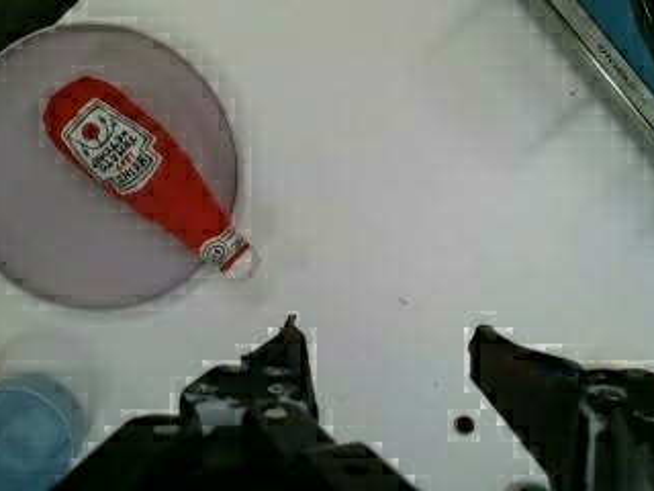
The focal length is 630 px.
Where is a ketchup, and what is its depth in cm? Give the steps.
Location: (142, 176)
Edge pixels: (132, 207), (182, 150)
Span in pixels = √((182 − 132)² + (207 − 150)²) = 76 px
Actual span ≈ 5.9 cm
Distance from the camera = focal length × actual span / span in pixels = 630 × 5.9 / 76 = 48.9 cm
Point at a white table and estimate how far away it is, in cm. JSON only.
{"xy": [397, 185], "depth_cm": 54.4}
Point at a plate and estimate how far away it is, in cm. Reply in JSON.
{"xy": [19, 254], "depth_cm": 52.8}
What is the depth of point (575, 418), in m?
0.13
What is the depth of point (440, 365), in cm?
54.0
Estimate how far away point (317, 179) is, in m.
0.54
